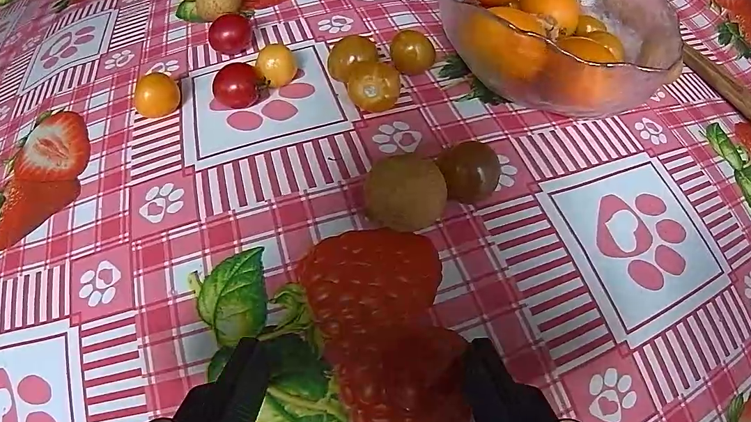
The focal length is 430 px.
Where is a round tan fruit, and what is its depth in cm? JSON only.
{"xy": [404, 189], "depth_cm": 13.2}
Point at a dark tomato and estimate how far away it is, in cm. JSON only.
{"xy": [470, 166], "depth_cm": 13.9}
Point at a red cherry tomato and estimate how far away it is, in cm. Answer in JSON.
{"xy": [230, 34], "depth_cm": 18.9}
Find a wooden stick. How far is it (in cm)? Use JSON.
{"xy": [702, 66], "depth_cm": 19.9}
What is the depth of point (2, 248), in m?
0.14
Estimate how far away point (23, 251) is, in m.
0.14
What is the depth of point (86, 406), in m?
0.11
